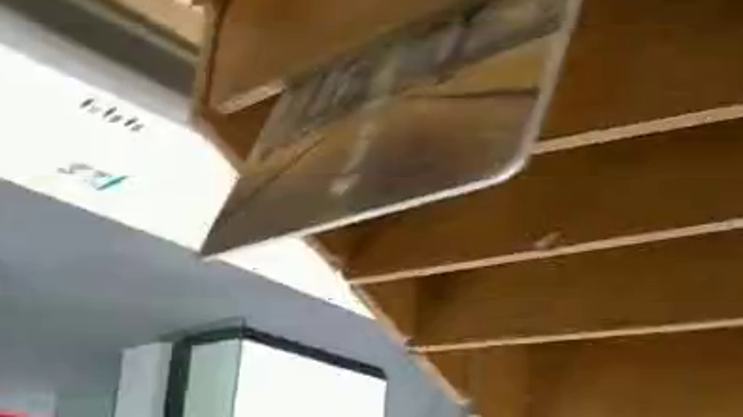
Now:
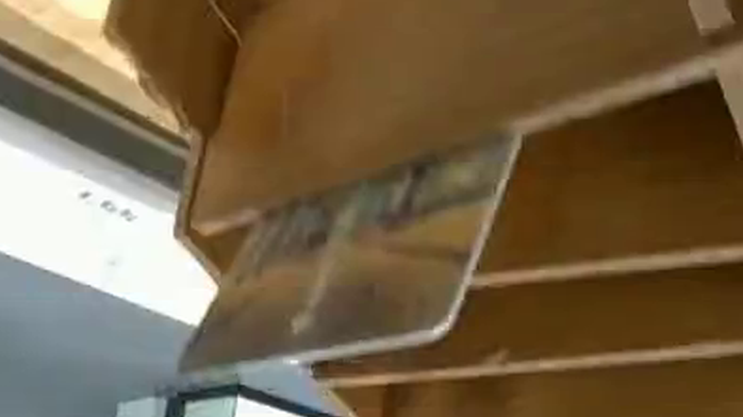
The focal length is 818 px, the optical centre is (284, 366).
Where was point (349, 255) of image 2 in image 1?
[393, 111]
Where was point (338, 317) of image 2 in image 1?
[385, 176]
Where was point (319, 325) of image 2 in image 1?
[363, 186]
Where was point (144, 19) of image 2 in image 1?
out of view
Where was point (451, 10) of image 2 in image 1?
out of view
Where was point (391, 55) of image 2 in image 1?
out of view
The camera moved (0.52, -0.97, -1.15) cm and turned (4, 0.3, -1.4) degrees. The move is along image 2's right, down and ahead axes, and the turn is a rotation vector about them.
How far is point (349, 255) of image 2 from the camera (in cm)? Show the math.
Same point in image 1: (393, 111)
Lens distortion: small
Corrected for the turn = (393, 111) rotated by (-4, -0.3, 1.4) degrees = (392, 175)
Shift in y = 175 - 255 = -80 px
Pixels from centre = 175 - 366 = -191 px
Depth = (focal length × move down - pixels from centre × move ahead) / shift = (818 × (-0.97) - (-191) × (-1.15)) / (-80) = (-793.46 - 219.65) / (-80) = -1013.11 / (-80) = 12.7 cm
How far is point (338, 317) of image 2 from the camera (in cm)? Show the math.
Same point in image 1: (385, 176)
Lens distortion: small
Corrected for the turn = (385, 176) rotated by (-4, -0.3, 1.4) degrees = (383, 238)
Shift in y = 238 - 317 = -79 px
Pixels from centre = 238 - 366 = -128 px
Depth = (focal length × move down - pixels from centre × move ahead) / shift = (818 × (-0.97) - (-128) × (-1.15)) / (-79) = (-793.46 - 147.2) / (-79) = -940.66 / (-79) = 11.9 cm
